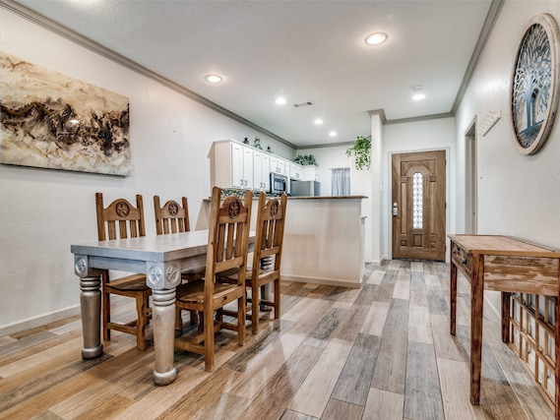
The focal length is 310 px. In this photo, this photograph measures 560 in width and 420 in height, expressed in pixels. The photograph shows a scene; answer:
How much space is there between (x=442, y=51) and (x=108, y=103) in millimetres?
3366

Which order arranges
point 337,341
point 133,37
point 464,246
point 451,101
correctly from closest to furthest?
point 464,246 → point 337,341 → point 133,37 → point 451,101

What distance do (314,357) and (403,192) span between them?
14.3 ft

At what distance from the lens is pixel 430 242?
5.42 m

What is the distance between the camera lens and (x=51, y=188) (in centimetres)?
249

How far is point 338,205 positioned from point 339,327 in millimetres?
1615

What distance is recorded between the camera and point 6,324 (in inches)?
87.3

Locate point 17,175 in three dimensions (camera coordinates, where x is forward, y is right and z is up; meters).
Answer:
(2.28, -2.03, 0.27)

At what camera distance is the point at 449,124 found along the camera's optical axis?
17.1 feet

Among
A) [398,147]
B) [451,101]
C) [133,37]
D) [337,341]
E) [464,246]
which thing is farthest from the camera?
[398,147]

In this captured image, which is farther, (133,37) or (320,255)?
(320,255)

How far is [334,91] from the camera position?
13.7ft

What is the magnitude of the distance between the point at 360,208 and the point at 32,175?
3169mm

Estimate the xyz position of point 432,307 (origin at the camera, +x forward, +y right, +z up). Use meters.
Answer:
(2.92, 1.42, -0.91)

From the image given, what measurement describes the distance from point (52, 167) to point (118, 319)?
1.39m

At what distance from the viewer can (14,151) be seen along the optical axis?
2.23 meters

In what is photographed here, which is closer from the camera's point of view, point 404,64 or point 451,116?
point 404,64

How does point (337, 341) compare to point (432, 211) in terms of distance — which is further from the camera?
point (432, 211)

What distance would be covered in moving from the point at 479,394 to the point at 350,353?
2.30 feet

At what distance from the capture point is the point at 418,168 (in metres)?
5.46

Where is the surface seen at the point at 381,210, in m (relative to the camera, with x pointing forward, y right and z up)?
(5.29, 1.72, 0.00)

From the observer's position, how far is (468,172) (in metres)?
4.14

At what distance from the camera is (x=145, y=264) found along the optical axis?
1.62 metres
